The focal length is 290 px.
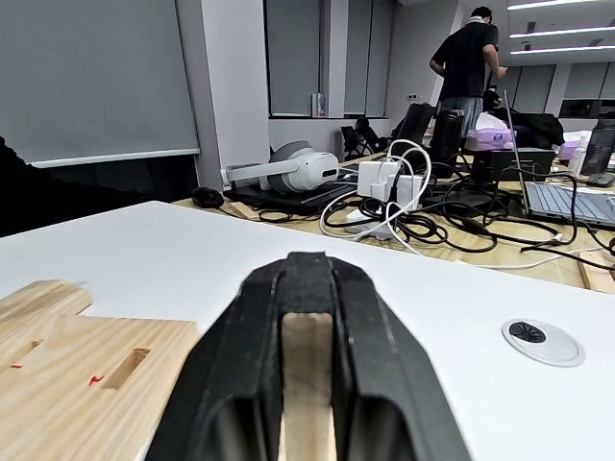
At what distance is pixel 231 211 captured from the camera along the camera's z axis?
0.631 m

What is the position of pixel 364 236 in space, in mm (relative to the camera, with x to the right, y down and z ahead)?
(96, -18, 486)

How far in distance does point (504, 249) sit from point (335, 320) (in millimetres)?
470

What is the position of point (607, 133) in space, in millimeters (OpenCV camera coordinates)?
(1017, -388, 969)

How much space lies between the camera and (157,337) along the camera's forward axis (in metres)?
0.216

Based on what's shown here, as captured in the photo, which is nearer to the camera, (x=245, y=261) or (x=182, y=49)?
(x=245, y=261)

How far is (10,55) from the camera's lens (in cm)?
100.9

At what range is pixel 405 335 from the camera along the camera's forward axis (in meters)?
0.064

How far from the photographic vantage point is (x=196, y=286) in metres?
0.329

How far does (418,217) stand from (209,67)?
1.470 metres

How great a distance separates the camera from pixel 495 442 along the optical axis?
0.167 meters

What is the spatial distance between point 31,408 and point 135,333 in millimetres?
70

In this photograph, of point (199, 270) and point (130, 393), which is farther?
point (199, 270)

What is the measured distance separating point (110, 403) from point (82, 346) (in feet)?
0.228

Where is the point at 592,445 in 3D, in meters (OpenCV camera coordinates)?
(0.164, 0.114, 0.162)

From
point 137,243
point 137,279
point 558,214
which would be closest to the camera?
point 137,279

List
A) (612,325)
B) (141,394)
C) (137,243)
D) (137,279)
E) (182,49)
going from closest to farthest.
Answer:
(141,394), (612,325), (137,279), (137,243), (182,49)

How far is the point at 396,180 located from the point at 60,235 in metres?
0.578

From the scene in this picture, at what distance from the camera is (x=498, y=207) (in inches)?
24.61

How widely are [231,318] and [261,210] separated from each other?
0.568 meters

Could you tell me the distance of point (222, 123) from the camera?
1.590 meters

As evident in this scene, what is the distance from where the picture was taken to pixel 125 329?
0.740 feet

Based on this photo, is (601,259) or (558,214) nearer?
(601,259)
